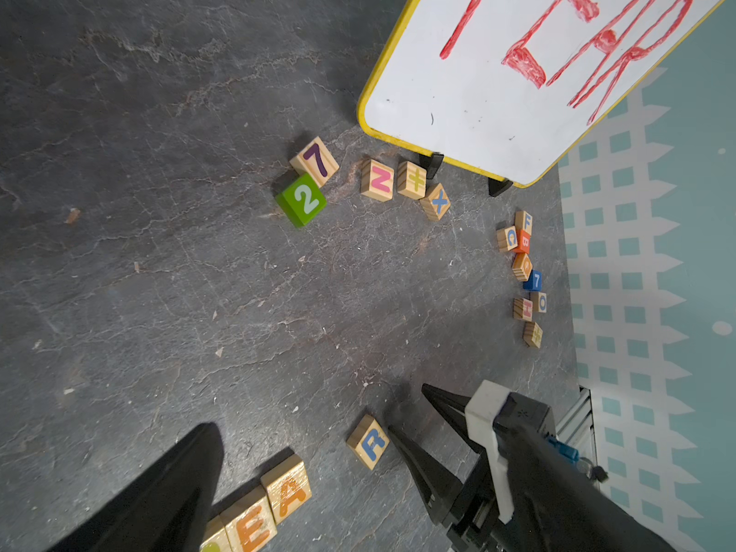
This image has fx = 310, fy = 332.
So how far away from us is the point at (545, 484) in this picture, in meters? Just the number. Answer: 0.080
What is the depth value of the point at (610, 372), in meters? Just the number. Answer: 0.638
which of the point at (216, 204) and the point at (596, 221) does the camera see from farther away Answer: point at (596, 221)
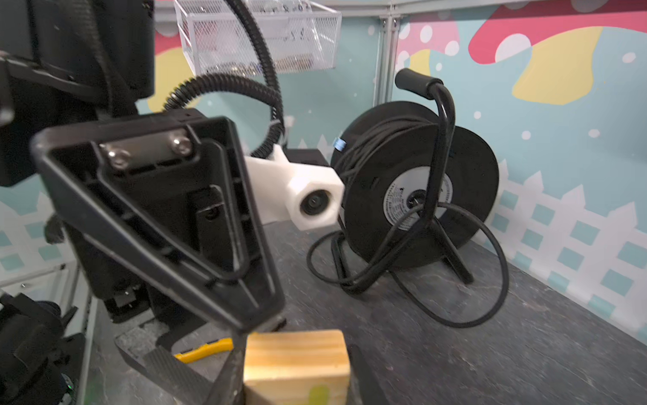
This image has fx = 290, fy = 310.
So how far away from us is the point at (235, 169) in this picture, in meters? Just the number. Answer: 0.105
What is the depth value of the point at (581, 283), in meters? Just the number. Answer: 0.529
which of the point at (296, 362) and the point at (457, 402) does the camera see from farther away Answer: point at (457, 402)
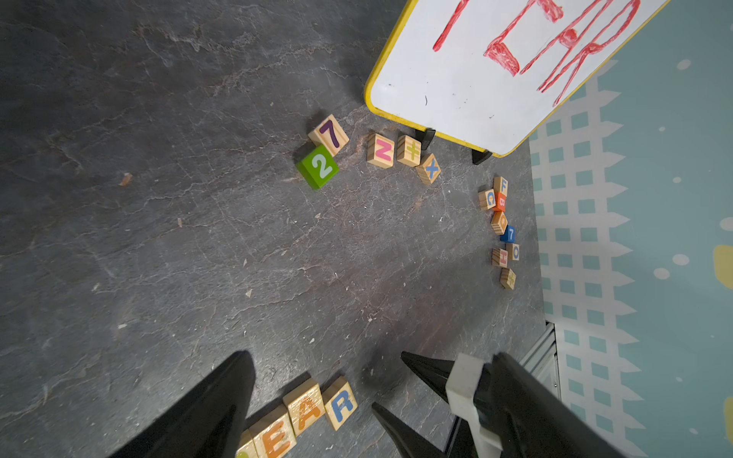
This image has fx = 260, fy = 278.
So how far away from us is the point at (422, 63) in this picture, in meters? Just the number. Answer: 0.254
What is the depth value of the point at (560, 183), in meters? Just the number. Answer: 0.616
which of the point at (473, 247) and the point at (97, 295) does the camera see from farther away Answer: point at (473, 247)
